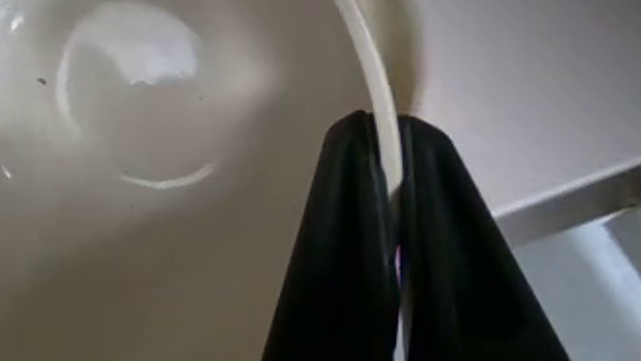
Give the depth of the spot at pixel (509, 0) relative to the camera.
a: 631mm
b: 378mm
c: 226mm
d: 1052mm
c
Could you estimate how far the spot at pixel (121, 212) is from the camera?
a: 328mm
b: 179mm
b
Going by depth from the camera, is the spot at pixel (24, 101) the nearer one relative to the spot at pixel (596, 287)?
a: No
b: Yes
b
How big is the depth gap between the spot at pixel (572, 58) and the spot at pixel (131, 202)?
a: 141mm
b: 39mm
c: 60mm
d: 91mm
b
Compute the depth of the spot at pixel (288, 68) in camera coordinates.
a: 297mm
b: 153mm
b
